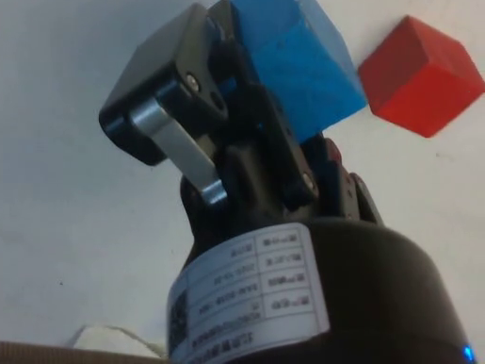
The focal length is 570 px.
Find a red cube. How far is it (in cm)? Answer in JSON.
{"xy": [421, 78], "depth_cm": 34.4}
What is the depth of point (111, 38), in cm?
38.9
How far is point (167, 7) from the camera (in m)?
0.370
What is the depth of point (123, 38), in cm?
38.8
